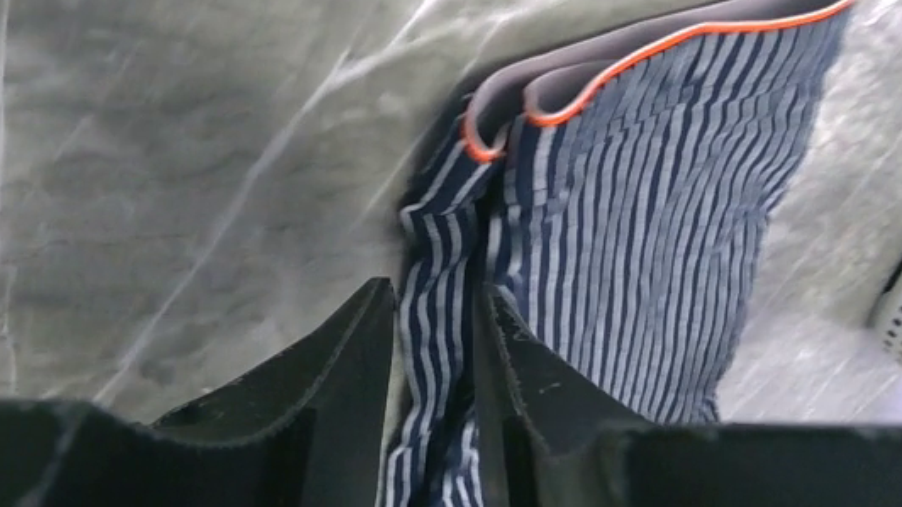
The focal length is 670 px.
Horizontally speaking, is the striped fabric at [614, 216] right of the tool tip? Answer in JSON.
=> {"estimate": true}
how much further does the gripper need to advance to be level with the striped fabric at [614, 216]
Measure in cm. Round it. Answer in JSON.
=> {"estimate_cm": 6}
